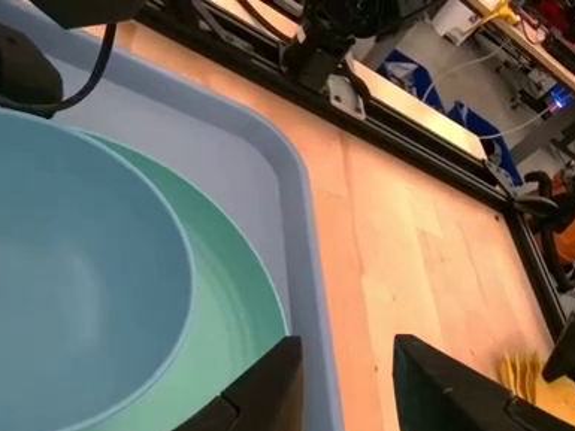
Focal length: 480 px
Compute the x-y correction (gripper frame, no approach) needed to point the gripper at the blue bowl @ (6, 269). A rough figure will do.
16 centimeters left / 3 centimeters down
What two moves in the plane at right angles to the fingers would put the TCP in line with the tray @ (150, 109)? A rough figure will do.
13 centimeters left / 4 centimeters up
